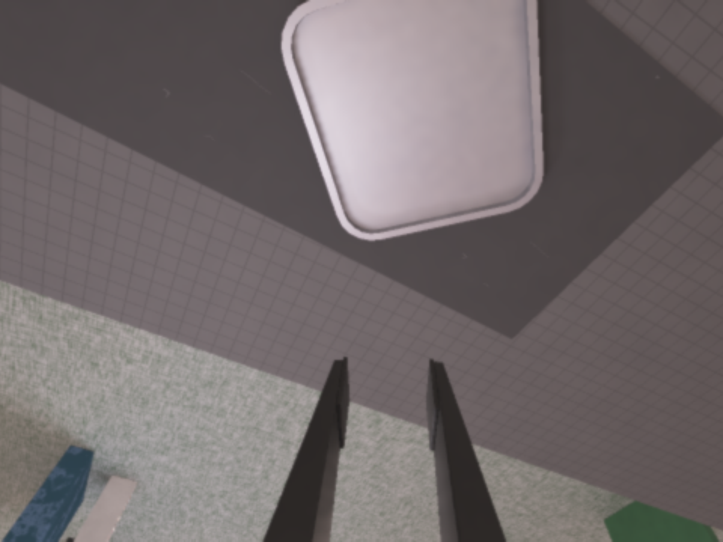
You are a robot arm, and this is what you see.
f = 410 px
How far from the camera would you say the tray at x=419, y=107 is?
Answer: 31.1 cm
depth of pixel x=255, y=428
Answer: 179.3 cm
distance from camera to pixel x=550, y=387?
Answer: 47.7 cm
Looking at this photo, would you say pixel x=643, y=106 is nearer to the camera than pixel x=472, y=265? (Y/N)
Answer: Y
